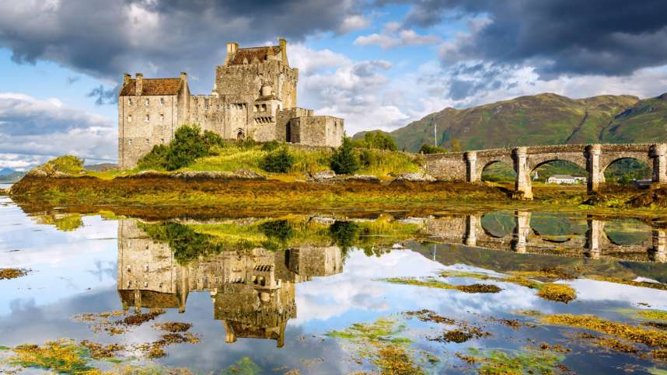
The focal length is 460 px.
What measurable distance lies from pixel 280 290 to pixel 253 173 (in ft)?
153

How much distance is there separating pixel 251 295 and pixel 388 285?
429cm

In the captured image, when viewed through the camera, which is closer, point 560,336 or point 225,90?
point 560,336

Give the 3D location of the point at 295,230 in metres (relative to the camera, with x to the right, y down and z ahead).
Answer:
(-2.15, 2.41, 25.55)

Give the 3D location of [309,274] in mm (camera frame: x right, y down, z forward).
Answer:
(-774, 2808, 14868)

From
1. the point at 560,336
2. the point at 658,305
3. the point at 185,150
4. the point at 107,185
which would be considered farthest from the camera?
the point at 185,150

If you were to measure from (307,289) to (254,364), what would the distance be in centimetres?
532

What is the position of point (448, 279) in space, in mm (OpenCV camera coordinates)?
(3682, 2941, 14962)

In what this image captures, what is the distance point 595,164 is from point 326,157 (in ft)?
125

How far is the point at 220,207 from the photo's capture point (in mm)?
42253

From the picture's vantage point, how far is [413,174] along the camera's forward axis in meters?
66.5

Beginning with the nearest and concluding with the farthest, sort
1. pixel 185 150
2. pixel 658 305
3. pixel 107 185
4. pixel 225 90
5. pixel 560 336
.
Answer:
pixel 560 336 → pixel 658 305 → pixel 107 185 → pixel 185 150 → pixel 225 90

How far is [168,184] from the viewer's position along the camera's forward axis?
166ft

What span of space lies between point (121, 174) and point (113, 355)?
62000 mm

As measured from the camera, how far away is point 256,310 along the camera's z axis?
35.4ft

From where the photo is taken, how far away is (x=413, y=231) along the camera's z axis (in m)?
26.5

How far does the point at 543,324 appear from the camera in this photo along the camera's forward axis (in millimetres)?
10379

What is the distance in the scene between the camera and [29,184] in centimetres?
5891

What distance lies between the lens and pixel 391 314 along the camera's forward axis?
1120cm

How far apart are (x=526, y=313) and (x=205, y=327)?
24.6ft

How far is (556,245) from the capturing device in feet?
72.9

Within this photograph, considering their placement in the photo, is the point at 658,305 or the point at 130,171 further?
the point at 130,171

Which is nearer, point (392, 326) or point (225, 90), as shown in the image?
point (392, 326)
